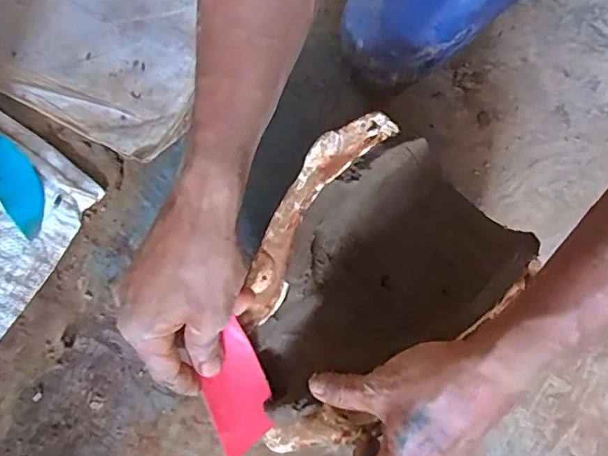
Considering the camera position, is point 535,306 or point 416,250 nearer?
point 535,306

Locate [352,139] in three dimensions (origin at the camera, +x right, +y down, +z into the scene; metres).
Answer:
(0.037, -0.066, 0.393)

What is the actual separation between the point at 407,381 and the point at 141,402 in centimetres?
24.3

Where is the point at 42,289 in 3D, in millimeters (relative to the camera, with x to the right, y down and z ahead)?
(-225, 52, 468)

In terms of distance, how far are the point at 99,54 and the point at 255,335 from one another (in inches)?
12.29

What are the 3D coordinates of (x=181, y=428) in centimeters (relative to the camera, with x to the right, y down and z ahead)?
(-9.9, 16.3, 43.9)

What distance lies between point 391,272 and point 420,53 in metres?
0.189

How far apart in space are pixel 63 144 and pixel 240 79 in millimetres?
253

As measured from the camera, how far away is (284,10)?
328 millimetres

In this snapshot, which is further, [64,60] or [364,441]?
[64,60]

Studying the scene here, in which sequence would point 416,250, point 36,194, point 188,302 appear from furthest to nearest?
point 36,194
point 416,250
point 188,302

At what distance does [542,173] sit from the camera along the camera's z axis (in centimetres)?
47.0

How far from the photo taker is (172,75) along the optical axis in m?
0.501

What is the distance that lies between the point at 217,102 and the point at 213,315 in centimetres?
12.9

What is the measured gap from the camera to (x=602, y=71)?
48.6 centimetres

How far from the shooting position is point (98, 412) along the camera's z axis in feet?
1.458

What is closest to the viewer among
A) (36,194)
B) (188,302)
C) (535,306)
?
(535,306)

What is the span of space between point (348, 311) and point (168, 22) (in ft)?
1.054

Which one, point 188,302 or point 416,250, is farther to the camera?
point 416,250

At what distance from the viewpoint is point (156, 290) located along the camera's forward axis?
321 mm

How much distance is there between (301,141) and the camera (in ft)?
1.668

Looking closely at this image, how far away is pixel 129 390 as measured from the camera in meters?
0.446

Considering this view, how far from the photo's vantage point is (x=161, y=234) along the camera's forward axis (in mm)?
321
